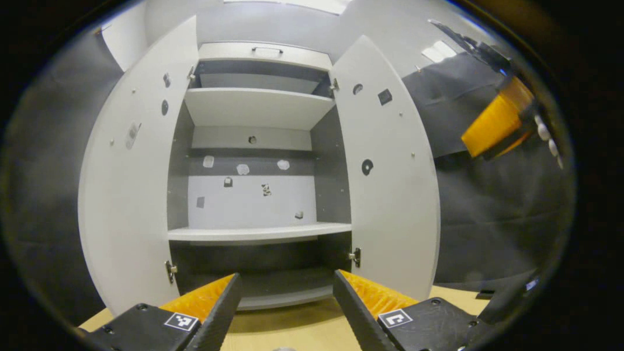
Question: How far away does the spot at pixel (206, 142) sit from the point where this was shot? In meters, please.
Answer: About 0.592 meters

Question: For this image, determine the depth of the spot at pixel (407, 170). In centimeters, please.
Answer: About 31.3 centimeters

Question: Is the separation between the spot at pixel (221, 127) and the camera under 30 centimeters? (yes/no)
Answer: No

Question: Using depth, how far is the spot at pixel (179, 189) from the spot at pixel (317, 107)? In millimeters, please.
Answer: About 527 millimeters

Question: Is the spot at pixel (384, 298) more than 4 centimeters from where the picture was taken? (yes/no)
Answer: Yes

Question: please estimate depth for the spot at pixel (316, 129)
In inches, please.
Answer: About 28.0 inches

